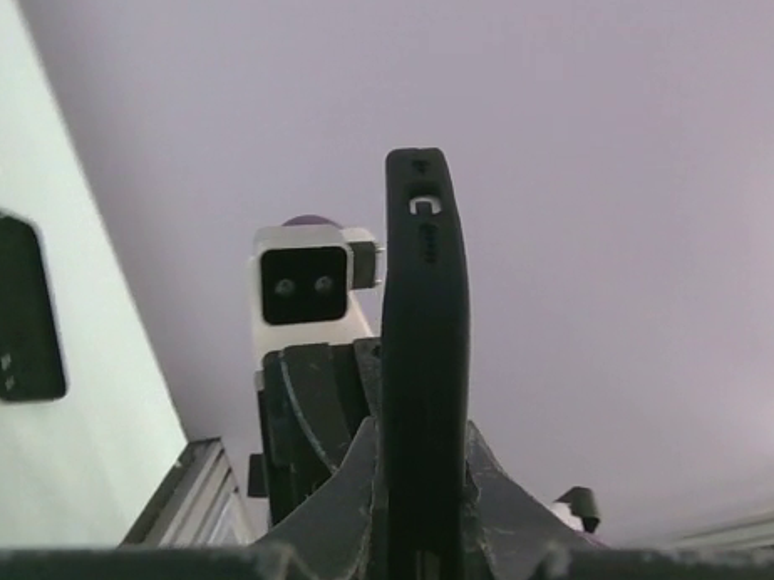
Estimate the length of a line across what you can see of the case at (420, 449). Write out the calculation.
Physical size ~ 1.2 cm
Opposite edges: (384, 449), (463, 449)
Size in the image = 463 - 384 = 79 px
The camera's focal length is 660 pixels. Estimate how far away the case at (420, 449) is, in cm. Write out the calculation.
Distance = focal length * physical size / size in the image = 660 * 1.2 / 79 = 10.0 cm
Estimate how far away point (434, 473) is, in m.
0.098
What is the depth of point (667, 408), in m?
0.867
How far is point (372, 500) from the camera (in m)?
0.096
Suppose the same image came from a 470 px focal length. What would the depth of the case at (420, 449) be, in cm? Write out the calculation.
Distance = focal length * physical size / size in the image = 470 * 1.2 / 79 = 7.1 cm
